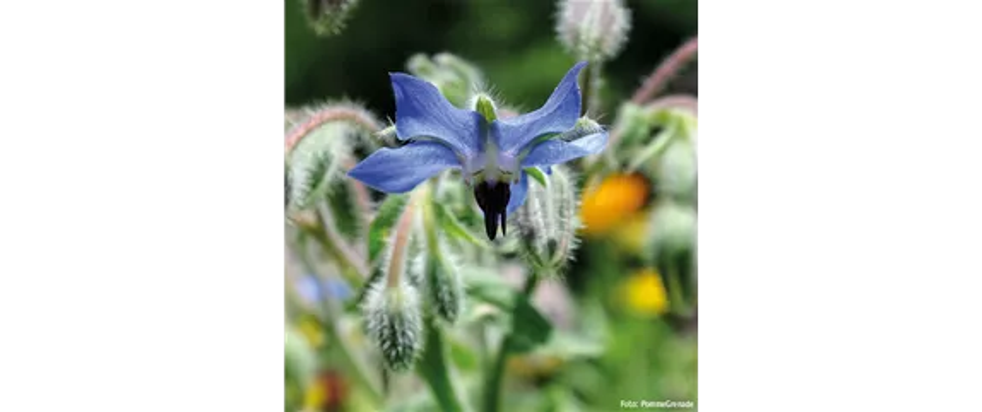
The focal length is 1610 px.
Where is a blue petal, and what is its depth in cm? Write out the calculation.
Pixel: (404, 166)
Endpoints: (348, 175), (455, 156)
Apparent size = √((455 - 348)² + (175 - 156)²) = 109 px
Real size ≈ 1.1 cm
Depth = focal length · real size / apparent size = 1610 · 1.1 / 109 = 16.2 cm
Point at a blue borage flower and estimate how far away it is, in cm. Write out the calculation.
Pixel: (479, 144)
Endpoints: (349, 171), (606, 134)
Apparent size = √((606 - 349)² + (171 - 134)²) = 260 px
Real size ≈ 2.6 cm
Depth = focal length · real size / apparent size = 1610 · 2.6 / 260 = 16.1 cm
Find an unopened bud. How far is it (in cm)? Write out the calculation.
Pixel: (550, 221)
Endpoints: (544, 270), (556, 166)
Apparent size = √((556 - 544)² + (270 - 166)²) = 105 px
Real size ≈ 1.1 cm
Depth = focal length · real size / apparent size = 1610 · 1.1 / 105 = 16.9 cm
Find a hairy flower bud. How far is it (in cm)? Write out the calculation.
Pixel: (396, 301)
Endpoints: (394, 370), (408, 206)
Apparent size = √((408 - 394)² + (370 - 206)²) = 165 px
Real size ≈ 1.8 cm
Depth = focal length · real size / apparent size = 1610 · 1.8 / 165 = 17.6 cm
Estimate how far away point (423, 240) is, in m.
0.181
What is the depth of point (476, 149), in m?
0.163
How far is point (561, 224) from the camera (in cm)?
17.7
